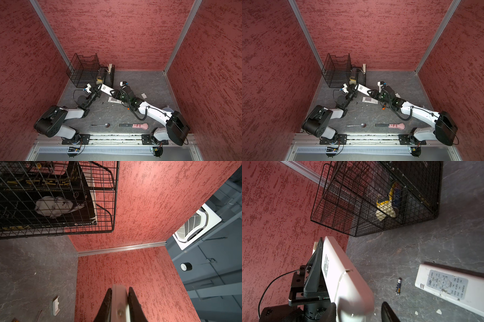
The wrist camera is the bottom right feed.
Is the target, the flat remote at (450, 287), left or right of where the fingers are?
right
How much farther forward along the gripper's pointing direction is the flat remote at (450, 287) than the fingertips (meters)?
0.079
